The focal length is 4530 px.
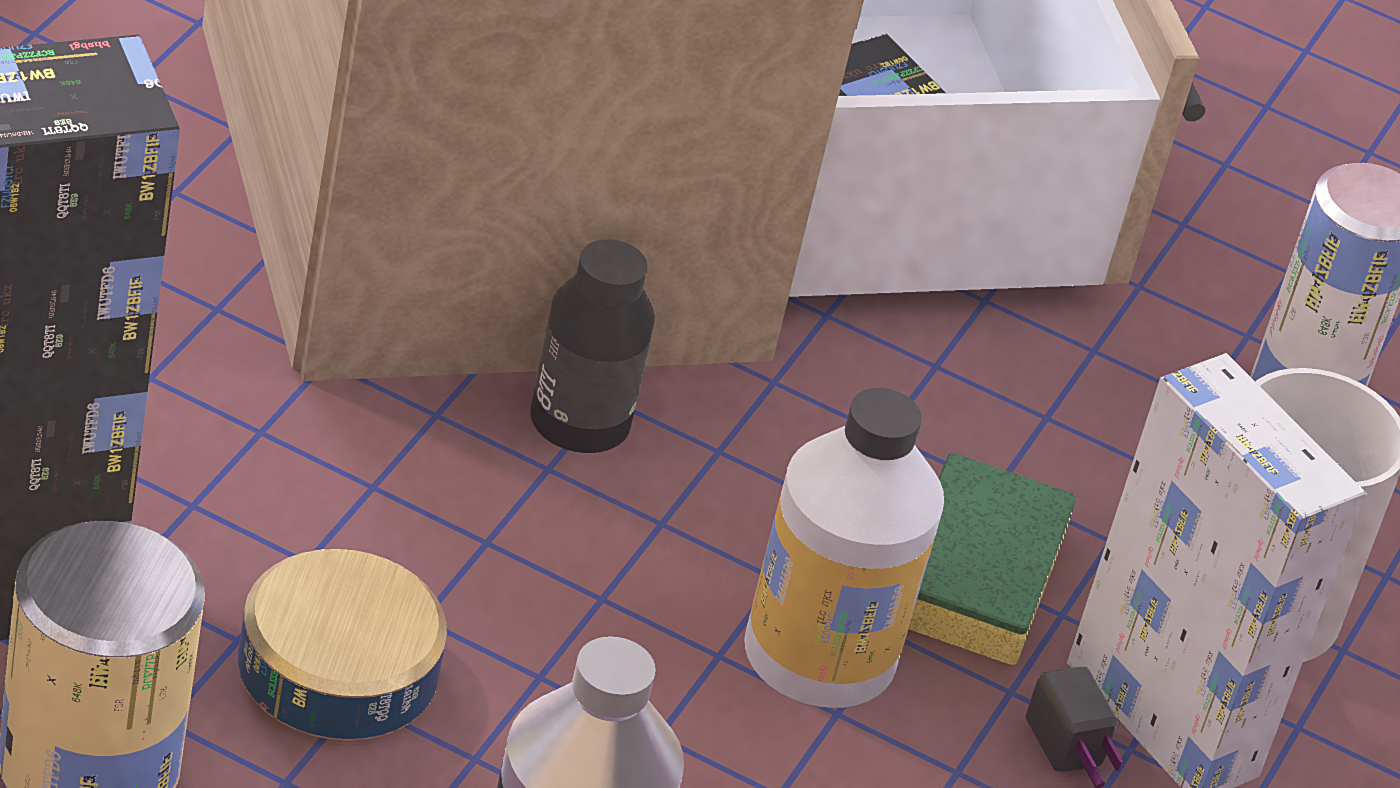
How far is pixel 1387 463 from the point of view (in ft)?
6.523

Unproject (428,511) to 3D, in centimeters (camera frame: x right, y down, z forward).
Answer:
(-11.9, 5.2, 199.3)

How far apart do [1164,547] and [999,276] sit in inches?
10.54

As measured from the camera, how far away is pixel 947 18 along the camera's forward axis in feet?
7.514

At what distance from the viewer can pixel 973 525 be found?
2009 millimetres

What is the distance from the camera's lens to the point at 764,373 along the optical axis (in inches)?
82.60

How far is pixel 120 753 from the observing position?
1.792m

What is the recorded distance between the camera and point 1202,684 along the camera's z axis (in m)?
1.914

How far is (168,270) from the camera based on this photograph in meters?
2.079

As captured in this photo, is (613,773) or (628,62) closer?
(613,773)

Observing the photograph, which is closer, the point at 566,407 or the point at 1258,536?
the point at 1258,536

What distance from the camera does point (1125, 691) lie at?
1961mm

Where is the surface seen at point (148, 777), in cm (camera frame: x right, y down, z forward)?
(-22.0, 15.3, 181.2)

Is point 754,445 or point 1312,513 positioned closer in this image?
point 1312,513

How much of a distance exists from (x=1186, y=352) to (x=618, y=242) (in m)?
0.315

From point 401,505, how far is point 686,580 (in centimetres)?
13.0

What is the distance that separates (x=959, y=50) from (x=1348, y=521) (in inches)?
19.47
